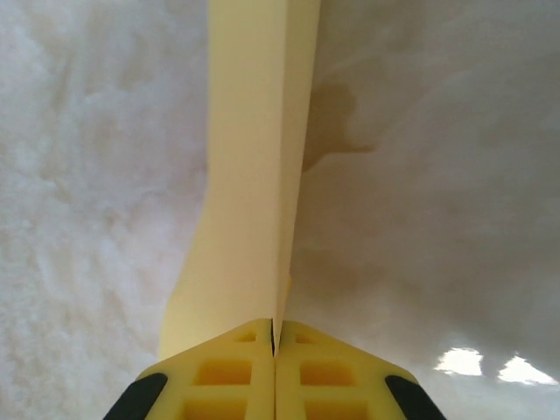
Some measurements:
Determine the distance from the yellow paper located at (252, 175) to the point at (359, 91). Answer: 53 mm
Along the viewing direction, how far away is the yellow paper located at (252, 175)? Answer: 141 mm
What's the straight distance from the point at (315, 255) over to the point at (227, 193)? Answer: 48 mm
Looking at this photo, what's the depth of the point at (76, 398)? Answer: 283 mm
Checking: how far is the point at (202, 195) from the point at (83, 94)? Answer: 117 mm
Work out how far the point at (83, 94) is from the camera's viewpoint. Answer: 210 mm
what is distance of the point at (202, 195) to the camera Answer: 161 mm
